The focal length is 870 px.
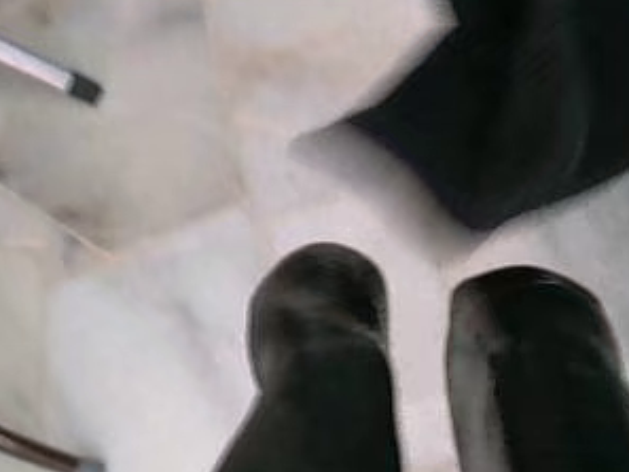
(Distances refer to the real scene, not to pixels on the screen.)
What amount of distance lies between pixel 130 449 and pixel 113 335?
116 millimetres

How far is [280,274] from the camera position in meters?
0.100

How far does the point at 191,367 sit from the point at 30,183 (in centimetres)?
27.8

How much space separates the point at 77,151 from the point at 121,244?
0.115 meters

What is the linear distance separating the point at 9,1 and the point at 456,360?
0.991 m

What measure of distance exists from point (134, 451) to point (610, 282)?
19.21 inches

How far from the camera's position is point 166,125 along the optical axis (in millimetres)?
879

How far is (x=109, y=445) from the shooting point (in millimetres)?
873

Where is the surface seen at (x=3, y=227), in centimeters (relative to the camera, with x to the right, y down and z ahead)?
(-33.7, -0.8, 95.1)

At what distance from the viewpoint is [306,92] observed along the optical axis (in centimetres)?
82.0

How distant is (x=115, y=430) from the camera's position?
2.858ft

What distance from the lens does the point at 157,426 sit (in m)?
0.852

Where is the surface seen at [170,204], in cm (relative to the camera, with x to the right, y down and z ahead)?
(-14.3, -3.1, 86.8)

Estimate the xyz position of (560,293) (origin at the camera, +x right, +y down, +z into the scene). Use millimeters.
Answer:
(25, 6, 86)

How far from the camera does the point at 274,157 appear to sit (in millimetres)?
827

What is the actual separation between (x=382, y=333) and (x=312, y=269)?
1.3cm

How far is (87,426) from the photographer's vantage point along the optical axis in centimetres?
88.6

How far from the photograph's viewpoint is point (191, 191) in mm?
860
